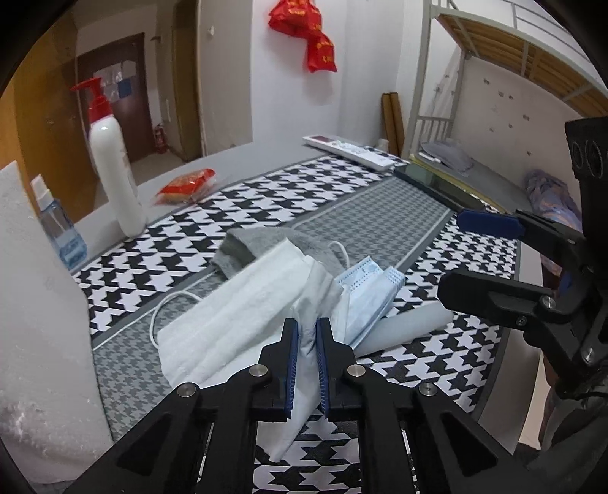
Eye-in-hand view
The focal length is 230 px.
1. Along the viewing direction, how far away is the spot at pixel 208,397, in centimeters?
About 6.6 cm.
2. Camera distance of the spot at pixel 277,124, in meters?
About 1.228 m.
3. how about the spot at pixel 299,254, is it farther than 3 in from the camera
Yes.
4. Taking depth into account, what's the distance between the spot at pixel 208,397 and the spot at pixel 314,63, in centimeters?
About 156.8 cm.
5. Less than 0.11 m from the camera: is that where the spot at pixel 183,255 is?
No.
